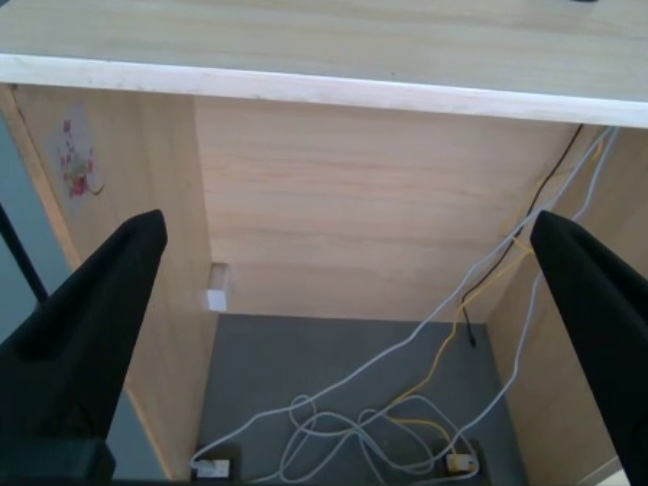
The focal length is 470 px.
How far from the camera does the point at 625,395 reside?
0.091m

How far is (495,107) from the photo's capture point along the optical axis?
1.019 ft

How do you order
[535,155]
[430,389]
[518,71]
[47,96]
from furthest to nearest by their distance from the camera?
[430,389]
[535,155]
[47,96]
[518,71]

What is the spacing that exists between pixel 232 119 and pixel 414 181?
15.46 inches

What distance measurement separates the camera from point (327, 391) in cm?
120.8

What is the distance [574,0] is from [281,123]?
0.548m

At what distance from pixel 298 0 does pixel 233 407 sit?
0.999 meters

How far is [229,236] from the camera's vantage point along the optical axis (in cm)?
110.8

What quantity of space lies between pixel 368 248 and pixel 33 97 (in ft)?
2.838

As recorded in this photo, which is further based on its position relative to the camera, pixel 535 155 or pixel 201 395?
pixel 201 395

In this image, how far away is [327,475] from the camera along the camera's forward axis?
3.564ft

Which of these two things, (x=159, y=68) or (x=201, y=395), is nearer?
(x=159, y=68)

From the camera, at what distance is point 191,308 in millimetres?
958

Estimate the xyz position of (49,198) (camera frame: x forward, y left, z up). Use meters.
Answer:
(0.395, 0.228, 0.037)

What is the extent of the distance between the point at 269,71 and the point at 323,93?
0.036 meters

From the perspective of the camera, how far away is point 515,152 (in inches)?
37.88

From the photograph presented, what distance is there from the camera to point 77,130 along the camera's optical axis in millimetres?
424

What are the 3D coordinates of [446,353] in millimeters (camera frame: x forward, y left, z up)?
(1296, -329, -298)

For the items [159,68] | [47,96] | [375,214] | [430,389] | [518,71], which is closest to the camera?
[159,68]

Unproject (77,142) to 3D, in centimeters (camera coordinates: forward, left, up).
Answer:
(42.5, 22.0, 9.0)

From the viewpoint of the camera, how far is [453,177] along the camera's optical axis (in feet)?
3.289

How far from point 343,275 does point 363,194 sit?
0.265 meters

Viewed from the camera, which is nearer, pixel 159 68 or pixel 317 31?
pixel 159 68
